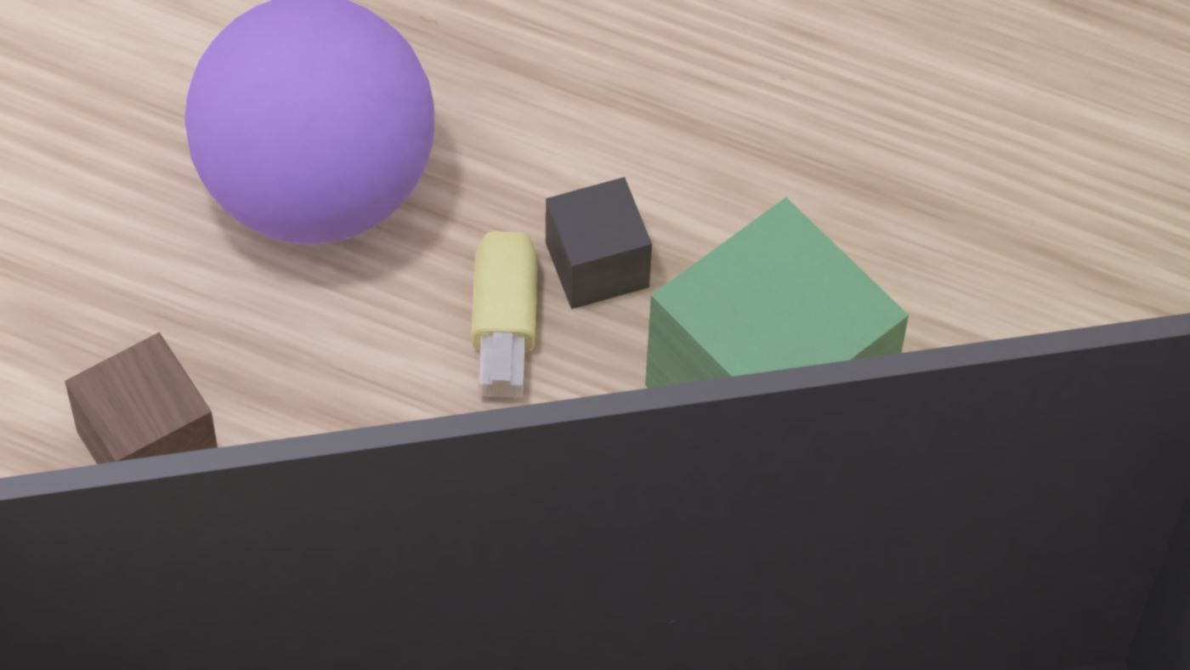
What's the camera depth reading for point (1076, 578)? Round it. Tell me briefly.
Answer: Roughly 31 inches from the viewpoint.
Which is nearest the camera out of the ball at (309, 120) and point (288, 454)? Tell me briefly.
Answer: Should be point (288, 454).
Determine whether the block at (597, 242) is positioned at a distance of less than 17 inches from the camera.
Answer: No
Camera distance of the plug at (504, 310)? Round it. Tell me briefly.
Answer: Somewhere near 35 inches.
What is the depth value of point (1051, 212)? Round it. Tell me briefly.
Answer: Looks like 36 inches.
